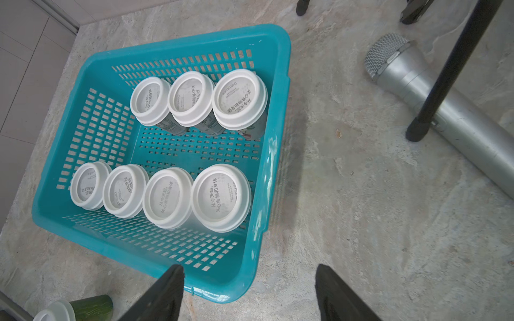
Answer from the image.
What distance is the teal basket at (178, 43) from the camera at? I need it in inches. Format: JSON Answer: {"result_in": 9.4}
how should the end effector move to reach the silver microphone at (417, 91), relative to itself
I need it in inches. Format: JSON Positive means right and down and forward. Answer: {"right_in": 7.4, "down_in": -2.8, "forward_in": 6.2}
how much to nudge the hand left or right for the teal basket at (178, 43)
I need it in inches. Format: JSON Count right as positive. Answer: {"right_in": -3.8}
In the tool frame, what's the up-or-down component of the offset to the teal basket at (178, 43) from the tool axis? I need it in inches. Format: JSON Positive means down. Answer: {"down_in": -4.8}
